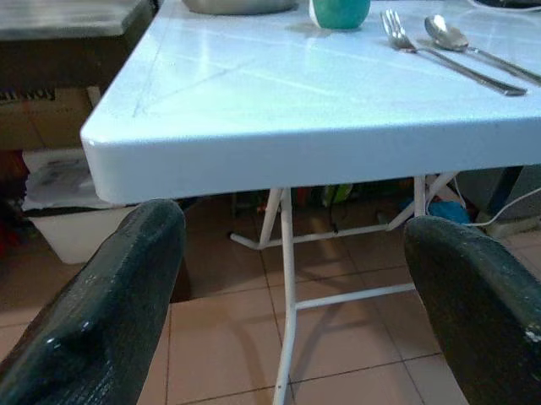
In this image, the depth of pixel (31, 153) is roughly 105.7 centimeters.
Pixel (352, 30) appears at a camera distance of 44.0 centimeters.
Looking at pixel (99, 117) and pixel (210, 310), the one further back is pixel (210, 310).
